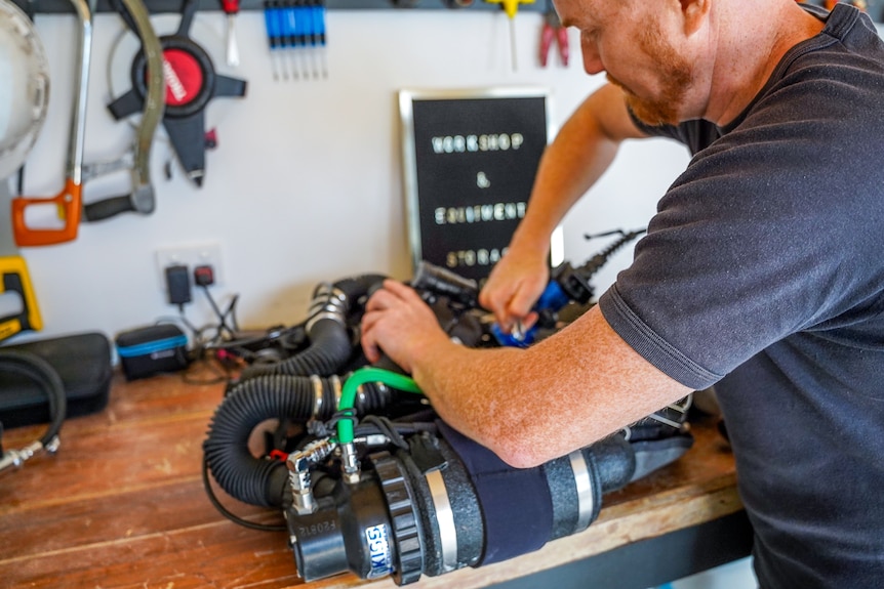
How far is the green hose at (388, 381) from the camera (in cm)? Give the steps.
Edges: (337, 440), (416, 383)
Physical size ≈ 11.1 cm
Size in the image = √((416 − 337)² + (440 − 383)²) = 97 px
Focal length ≈ 690 px
Distance from the camera = focal length × physical size / size in the image = 690 × 11.1 / 97 = 79.0 cm
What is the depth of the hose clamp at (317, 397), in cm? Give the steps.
Edges: (315, 374), (316, 419)
Physical size ≈ 5.1 cm
Size in the image = √((316 − 315)² + (419 − 374)²) = 45 px
Distance from the camera = focal length × physical size / size in the image = 690 × 5.1 / 45 = 78.2 cm
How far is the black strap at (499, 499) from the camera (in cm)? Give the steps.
Edges: (441, 421), (481, 566)
Physical size ≈ 14.8 cm
Size in the image = √((481 − 441)² + (566 − 421)²) = 150 px
Distance from the camera = focal length × physical size / size in the image = 690 × 14.8 / 150 = 68.1 cm
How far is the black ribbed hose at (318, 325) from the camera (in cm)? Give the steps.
Edges: (240, 381), (385, 277)
Physical size ≈ 26.4 cm
Size in the image = √((385 − 240)² + (381 − 277)²) = 178 px
Distance from the camera = focal length × physical size / size in the image = 690 × 26.4 / 178 = 102.3 cm
